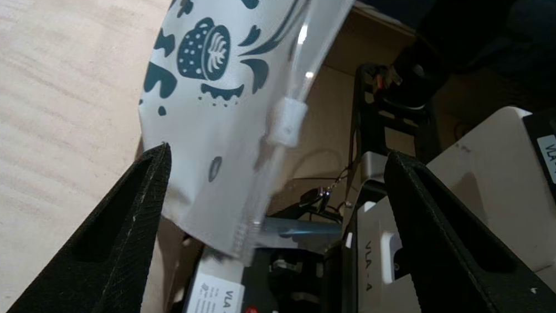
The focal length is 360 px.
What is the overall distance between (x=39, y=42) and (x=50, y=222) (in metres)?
0.118

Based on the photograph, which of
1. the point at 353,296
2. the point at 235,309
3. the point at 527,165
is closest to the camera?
the point at 527,165

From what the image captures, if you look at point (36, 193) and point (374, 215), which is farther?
point (374, 215)

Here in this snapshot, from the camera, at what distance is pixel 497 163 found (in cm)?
30.0

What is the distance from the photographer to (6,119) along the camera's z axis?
0.173 m

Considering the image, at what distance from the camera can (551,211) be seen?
243mm

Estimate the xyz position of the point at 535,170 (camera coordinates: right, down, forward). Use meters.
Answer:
(0.179, 0.010, 0.264)

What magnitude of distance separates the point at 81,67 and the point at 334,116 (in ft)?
4.357

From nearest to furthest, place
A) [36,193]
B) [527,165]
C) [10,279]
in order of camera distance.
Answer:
1. [10,279]
2. [36,193]
3. [527,165]

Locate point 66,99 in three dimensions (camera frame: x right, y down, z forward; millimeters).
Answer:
(-119, -32, 193)

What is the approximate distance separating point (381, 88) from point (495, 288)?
58.6cm

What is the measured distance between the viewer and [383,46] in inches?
58.14

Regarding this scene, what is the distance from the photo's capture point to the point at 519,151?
28.2cm

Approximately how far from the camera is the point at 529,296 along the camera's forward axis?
72 millimetres

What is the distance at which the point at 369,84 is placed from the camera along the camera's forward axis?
0.649 m

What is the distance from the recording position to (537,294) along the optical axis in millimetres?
73

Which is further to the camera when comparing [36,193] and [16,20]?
[16,20]

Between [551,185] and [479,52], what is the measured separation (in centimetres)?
34.7

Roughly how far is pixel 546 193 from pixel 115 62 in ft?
0.966

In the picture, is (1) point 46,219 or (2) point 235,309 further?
(2) point 235,309

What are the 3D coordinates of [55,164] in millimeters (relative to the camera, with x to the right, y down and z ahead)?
(-112, 4, 172)

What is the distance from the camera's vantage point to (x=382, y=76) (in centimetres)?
63.4

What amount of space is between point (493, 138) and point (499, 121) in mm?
14
